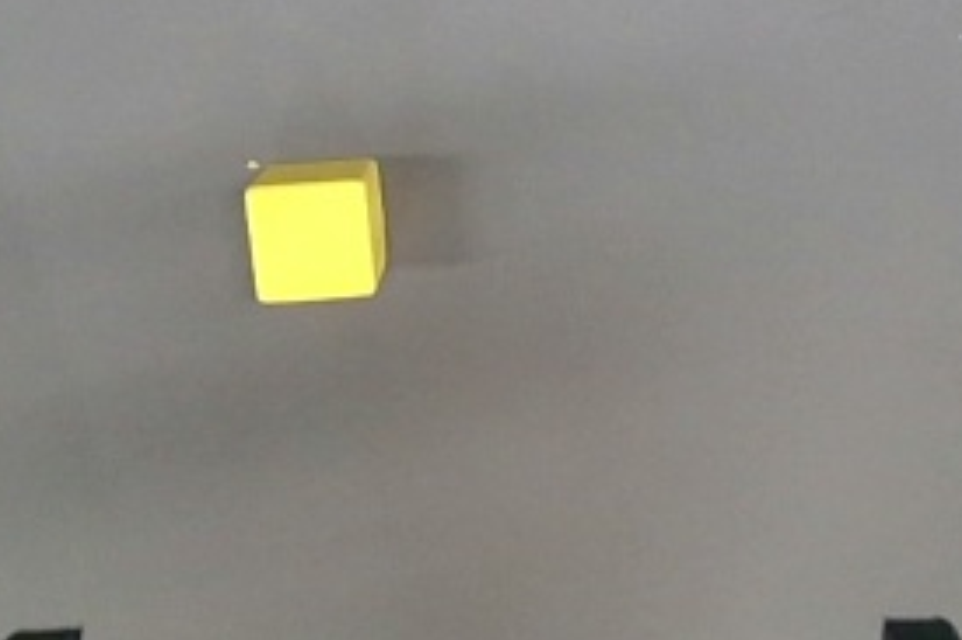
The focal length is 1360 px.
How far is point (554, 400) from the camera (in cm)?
61.2
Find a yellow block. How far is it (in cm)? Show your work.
Location: (313, 211)
Opposite edges: (251, 237), (384, 226)
Apparent span = sqrt((384 - 251)**2 + (237 - 226)**2) = 133 px
Physical span ~ 5.4 cm
Distance = focal length * physical span / apparent span = 1360 * 5.4 / 133 = 55.2 cm
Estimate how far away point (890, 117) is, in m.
0.582
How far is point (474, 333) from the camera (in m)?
0.606
